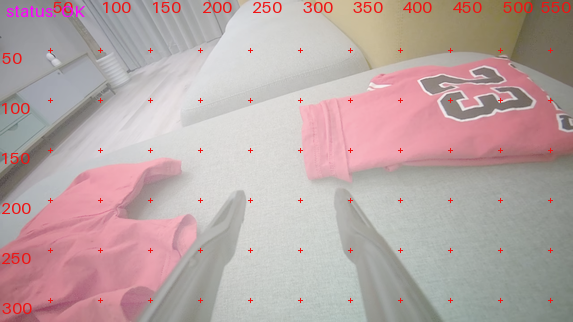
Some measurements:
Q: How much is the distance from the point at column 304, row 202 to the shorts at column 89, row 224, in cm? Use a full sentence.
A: As the crow flies, the point at column 304, row 202 to the shorts at column 89, row 224 is 22.8cm.
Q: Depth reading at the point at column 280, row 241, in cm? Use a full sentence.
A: From the lens, the point at column 280, row 241 is about 19.6cm away.
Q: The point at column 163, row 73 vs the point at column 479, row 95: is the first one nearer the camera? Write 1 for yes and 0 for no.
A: 0
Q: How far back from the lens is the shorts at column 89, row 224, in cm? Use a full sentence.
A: Looking through the camera, the shorts at column 89, row 224 is about 22.7cm away.
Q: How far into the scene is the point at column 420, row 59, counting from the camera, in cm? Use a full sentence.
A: The z-distance from the camera to the point at column 420, row 59 is 40.4cm.
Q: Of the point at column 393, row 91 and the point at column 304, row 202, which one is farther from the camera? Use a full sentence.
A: Ranking the point at column 304, row 202 and the point at column 393, row 91 by depth, the farther comes out as the point at column 393, row 91.
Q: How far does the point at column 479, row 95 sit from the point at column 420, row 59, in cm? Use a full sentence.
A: The real-world distance between the point at column 420, row 59 and the point at column 479, row 95 is approximately 24.6cm.
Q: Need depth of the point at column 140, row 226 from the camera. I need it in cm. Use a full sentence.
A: The estimated depth of the point at column 140, row 226 from the camera is 21.9cm.
